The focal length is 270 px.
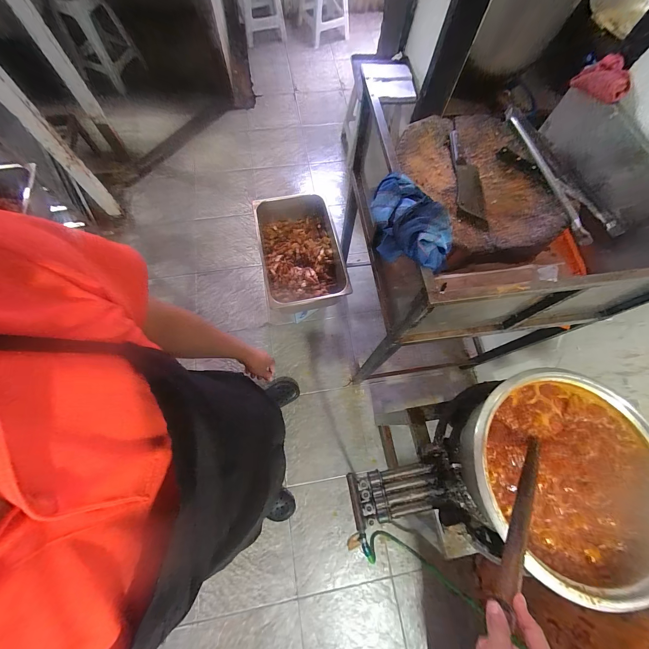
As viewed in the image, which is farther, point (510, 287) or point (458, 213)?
point (458, 213)

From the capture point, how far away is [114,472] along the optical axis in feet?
0.62

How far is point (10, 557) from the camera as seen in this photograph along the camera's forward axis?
0.14 m

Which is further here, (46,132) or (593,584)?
(46,132)

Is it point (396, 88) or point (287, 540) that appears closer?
point (287, 540)

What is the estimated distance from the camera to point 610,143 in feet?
2.46

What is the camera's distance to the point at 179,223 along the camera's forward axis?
5.628 feet

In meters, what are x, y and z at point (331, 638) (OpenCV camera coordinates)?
(0.029, 1.218, 1.064)

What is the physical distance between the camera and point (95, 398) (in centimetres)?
19.7

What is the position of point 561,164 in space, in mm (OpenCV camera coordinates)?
(684, -460, 791)

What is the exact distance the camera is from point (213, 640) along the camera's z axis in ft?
3.48

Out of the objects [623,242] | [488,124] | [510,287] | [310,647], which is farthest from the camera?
[310,647]

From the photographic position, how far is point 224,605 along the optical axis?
3.610 feet

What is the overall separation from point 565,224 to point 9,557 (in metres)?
1.08

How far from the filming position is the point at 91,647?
6.28 inches

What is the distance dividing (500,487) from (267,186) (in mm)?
1950

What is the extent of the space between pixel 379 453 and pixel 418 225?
1.12 m

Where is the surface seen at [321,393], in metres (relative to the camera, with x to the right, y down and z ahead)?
(-0.016, 0.344, 1.375)

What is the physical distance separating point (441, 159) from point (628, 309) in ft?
2.18

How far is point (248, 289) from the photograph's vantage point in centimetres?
155.9

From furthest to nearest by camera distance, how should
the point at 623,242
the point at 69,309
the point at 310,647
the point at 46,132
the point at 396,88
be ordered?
the point at 396,88, the point at 46,132, the point at 310,647, the point at 623,242, the point at 69,309

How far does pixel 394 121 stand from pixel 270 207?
1338mm

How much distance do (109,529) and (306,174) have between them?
6.617 feet
